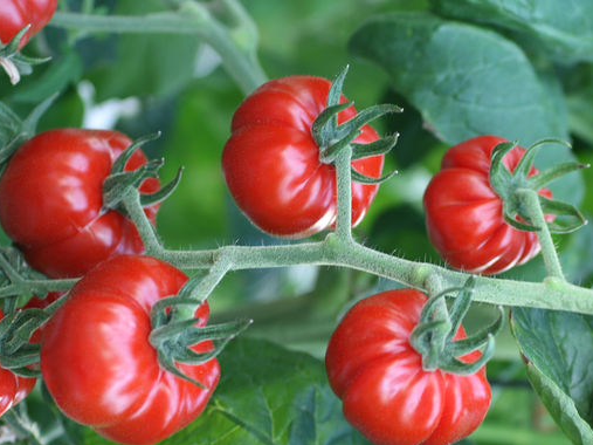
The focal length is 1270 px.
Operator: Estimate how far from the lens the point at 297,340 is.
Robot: Approx. 22.5 in.
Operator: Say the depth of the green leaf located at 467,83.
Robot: Approx. 19.5 in.
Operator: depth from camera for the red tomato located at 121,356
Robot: Approx. 14.3 in.
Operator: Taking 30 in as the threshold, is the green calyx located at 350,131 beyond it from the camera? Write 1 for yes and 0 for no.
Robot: 0
